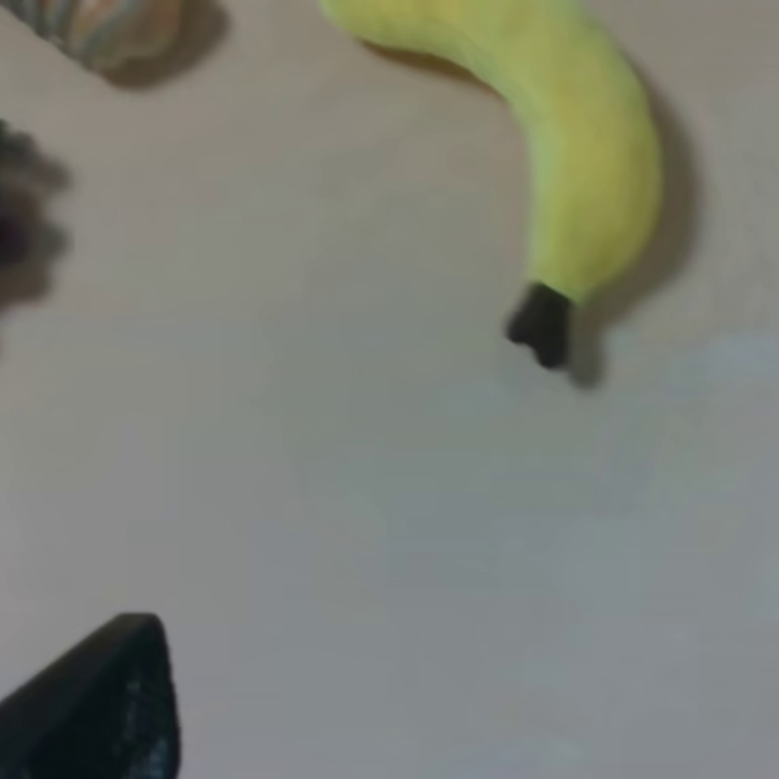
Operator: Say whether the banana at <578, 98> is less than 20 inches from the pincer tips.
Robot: Yes.
